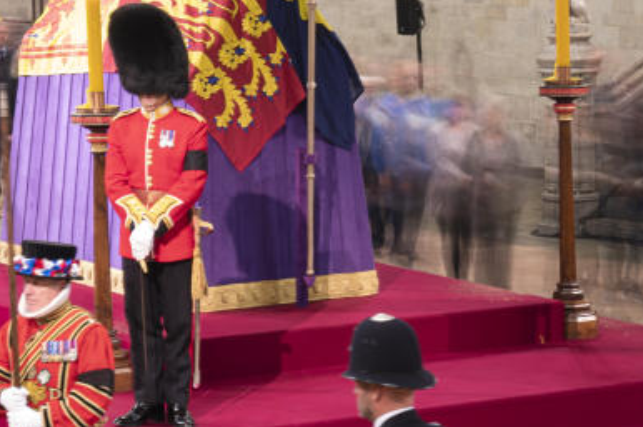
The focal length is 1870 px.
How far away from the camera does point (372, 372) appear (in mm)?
4307

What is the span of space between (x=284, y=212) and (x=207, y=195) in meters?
0.40

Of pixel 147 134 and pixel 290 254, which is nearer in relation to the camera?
pixel 147 134

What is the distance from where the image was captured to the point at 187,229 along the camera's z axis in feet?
21.7

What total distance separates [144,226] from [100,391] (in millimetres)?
924

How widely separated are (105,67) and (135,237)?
5.59ft

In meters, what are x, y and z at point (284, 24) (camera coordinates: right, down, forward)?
(-0.16, -0.81, 7.98)

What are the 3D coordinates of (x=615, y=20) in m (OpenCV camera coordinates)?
(2.20, -1.45, 14.25)

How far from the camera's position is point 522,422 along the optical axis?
7.14m

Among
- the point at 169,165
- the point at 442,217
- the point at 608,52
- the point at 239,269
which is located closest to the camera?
the point at 169,165

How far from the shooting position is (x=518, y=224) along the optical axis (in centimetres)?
1351

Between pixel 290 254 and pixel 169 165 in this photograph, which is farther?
pixel 290 254

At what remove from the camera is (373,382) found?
4.31m

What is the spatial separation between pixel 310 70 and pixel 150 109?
48.6 inches

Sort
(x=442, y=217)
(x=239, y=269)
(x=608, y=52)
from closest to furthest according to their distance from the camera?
(x=239, y=269), (x=442, y=217), (x=608, y=52)

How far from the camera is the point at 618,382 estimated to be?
7347 mm

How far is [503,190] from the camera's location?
1087 centimetres

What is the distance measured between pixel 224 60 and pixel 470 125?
339 cm

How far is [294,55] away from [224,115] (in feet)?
1.61

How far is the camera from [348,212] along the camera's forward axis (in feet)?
26.7

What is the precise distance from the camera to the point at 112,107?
660cm

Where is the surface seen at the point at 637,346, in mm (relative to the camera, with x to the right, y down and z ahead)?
(1336, 562, 8068)

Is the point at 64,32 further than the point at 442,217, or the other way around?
the point at 442,217
